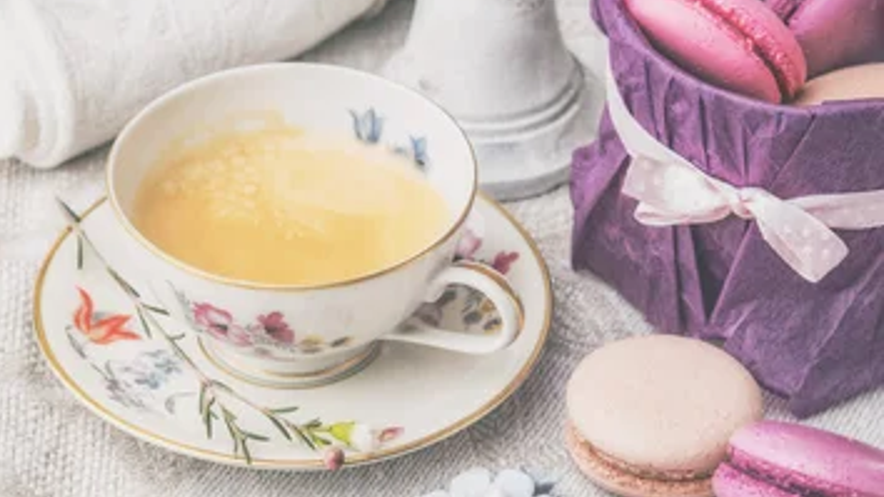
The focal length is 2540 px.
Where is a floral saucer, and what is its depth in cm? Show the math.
Pixel: (285, 418)
Opposite edges: (41, 348), (530, 368)
Size in the image = sqrt((530 - 41)^2 + (368 - 348)^2) = 489 px
True size: about 11.1 cm
Distance = focal length * true size / size in the image = 2540 * 11.1 / 489 = 57.7 cm
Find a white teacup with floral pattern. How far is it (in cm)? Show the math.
Pixel: (313, 308)
Opposite edges: (128, 128), (518, 333)
Size in the image = sqrt((518 - 128)^2 + (333 - 128)^2) = 441 px
True size: about 9.9 cm
Distance = focal length * true size / size in the image = 2540 * 9.9 / 441 = 57.0 cm
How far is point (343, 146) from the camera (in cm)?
59.5
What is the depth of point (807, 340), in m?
0.578
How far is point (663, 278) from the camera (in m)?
0.598
